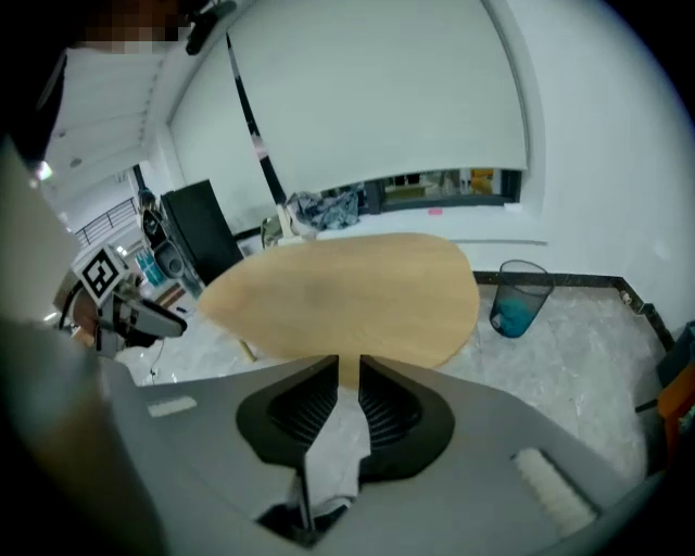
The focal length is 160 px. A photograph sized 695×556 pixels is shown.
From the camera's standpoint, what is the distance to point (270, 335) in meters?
0.292

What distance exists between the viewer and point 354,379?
191 mm

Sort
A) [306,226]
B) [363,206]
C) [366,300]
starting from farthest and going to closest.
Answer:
[363,206], [306,226], [366,300]

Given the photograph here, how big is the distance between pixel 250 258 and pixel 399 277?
785 millimetres

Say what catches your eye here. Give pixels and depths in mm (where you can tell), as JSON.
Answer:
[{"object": "table", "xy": [348, 288], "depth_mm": 356}, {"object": "blue waste bin", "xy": [519, 298]}]

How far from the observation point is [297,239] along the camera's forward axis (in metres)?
1.121

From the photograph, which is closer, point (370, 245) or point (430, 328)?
point (430, 328)

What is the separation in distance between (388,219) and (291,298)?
776mm

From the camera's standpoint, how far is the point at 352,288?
35.2 centimetres

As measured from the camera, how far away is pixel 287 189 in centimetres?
128.0

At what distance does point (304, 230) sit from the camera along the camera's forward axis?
101.1 centimetres

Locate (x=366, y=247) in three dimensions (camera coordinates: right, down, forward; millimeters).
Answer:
(58, -89, 514)

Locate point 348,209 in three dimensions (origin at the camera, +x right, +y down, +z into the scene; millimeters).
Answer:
(-3, -460, 1092)

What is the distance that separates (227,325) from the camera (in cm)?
35.1

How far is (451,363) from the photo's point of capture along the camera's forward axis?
1.739ft

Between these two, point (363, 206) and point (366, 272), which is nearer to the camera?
point (366, 272)

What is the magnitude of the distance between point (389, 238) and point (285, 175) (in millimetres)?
1174

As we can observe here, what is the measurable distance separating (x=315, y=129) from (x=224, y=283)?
1059 mm
